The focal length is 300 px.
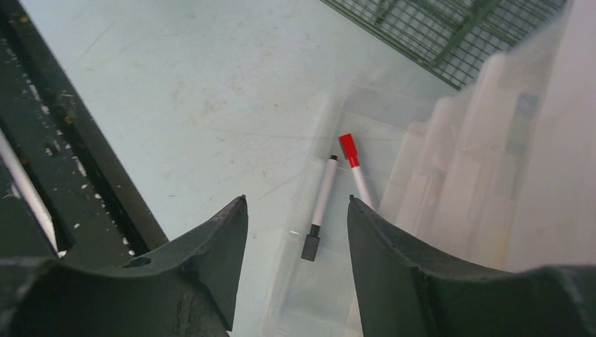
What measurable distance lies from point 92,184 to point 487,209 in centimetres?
34.1

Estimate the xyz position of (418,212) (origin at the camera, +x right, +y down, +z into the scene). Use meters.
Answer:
(0.092, 0.034, 0.236)

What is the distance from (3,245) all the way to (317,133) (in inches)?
12.67

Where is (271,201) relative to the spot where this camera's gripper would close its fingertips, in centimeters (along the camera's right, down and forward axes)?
(-2.8, 1.6, 15.9)

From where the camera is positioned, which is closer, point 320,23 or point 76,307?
point 76,307

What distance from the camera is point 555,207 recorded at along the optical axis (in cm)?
10.1

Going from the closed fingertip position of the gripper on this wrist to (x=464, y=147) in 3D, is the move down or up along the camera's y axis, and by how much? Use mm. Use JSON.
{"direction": "up", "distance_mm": 29}

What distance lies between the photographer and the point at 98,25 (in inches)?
13.18

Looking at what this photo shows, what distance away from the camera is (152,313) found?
0.177 ft

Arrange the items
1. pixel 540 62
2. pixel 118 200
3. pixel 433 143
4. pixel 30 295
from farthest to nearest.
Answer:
1. pixel 118 200
2. pixel 433 143
3. pixel 540 62
4. pixel 30 295

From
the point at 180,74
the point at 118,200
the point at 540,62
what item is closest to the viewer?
the point at 540,62

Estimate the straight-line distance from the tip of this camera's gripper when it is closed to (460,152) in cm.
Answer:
10.6

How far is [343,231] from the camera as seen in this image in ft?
1.001

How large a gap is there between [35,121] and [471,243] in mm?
407

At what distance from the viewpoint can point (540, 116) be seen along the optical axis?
0.404 feet

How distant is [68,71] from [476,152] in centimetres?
39.6

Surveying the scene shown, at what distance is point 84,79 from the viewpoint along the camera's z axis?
12.75 inches

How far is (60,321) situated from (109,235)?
30.5 cm

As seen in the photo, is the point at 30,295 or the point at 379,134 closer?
the point at 30,295

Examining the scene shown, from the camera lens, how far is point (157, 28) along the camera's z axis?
1.105 ft

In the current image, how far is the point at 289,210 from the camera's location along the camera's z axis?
0.307 m

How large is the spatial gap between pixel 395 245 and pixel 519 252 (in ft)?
0.180

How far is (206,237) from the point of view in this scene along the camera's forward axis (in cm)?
9.4

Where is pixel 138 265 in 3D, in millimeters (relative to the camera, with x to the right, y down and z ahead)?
(-39, 23, 73)

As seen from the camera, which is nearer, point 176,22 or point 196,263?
point 196,263

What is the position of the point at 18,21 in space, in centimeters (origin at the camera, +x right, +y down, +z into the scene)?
(-31.6, -16.5, 33.7)

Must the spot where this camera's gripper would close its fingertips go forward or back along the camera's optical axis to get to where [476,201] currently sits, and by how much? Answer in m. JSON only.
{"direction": "forward", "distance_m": 0.023}
